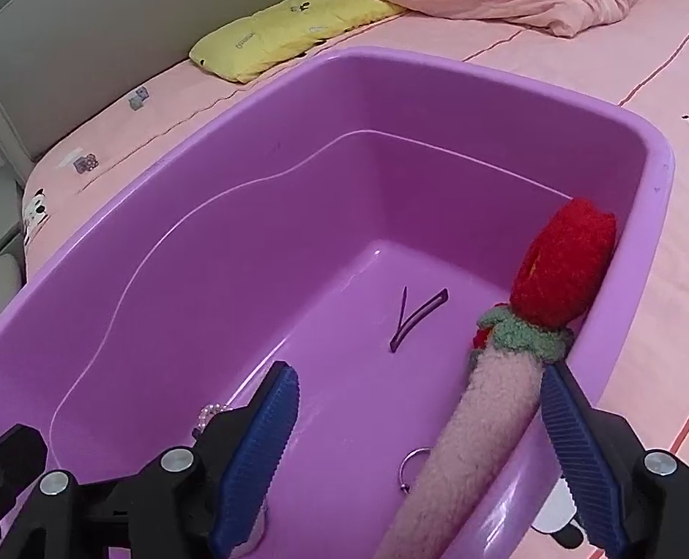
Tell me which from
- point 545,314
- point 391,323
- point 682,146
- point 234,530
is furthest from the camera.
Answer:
point 682,146

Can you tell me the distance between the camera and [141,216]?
9.92 inches

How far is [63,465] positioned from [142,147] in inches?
22.27

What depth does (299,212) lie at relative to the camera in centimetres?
34.5

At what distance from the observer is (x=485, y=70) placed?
248 mm

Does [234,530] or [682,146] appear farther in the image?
[682,146]

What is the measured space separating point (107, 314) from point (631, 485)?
0.28m

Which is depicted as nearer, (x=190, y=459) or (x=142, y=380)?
(x=190, y=459)

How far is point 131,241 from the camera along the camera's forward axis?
252mm

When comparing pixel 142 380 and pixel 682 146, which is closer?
pixel 142 380

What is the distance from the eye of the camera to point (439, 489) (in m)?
0.16

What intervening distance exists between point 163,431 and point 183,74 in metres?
0.76

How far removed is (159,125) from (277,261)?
1.648ft

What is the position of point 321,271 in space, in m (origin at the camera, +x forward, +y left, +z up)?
(0.391, 0.020, 0.007)

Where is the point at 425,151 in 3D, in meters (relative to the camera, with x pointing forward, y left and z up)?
(0.317, -0.058, 0.095)

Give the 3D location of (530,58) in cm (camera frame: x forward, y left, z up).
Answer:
(60.6, -28.3, 35.4)

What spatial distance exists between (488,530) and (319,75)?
29.6 cm

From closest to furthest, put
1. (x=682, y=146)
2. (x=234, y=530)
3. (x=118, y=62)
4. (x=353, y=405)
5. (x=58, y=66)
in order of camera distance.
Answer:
(x=234, y=530), (x=353, y=405), (x=682, y=146), (x=58, y=66), (x=118, y=62)

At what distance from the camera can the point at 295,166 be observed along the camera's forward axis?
325 millimetres

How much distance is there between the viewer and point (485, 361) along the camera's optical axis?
0.18m

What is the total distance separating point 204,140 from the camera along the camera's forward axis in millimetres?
263

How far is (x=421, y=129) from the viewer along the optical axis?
306 millimetres

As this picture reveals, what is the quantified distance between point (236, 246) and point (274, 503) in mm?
186
